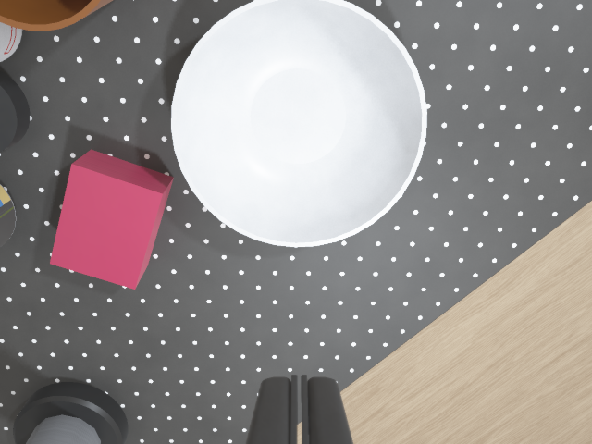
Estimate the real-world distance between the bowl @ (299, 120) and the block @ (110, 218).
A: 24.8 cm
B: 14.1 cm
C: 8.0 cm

B: 14.1 cm

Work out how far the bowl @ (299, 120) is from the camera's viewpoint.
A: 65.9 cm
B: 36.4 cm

B: 36.4 cm

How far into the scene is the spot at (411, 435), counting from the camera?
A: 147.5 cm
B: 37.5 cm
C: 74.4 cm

A: 147.5 cm

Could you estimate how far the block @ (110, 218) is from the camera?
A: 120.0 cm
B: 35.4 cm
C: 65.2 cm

B: 35.4 cm

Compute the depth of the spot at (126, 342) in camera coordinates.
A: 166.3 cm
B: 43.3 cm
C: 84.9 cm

B: 43.3 cm

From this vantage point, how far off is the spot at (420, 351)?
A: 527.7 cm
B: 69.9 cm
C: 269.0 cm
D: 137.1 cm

D: 137.1 cm

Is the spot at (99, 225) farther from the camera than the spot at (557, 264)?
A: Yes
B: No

B: No

